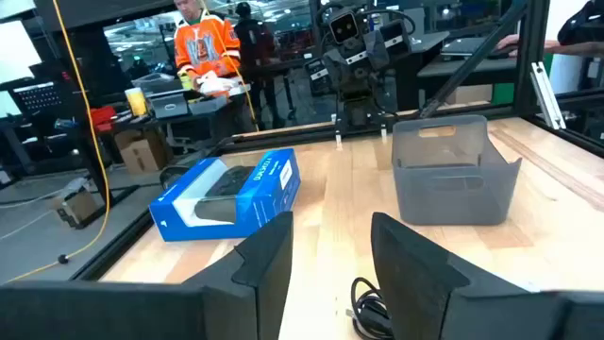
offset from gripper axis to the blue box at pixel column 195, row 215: left: 167 millimetres, down: 152 millimetres
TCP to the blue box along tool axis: 293 millimetres
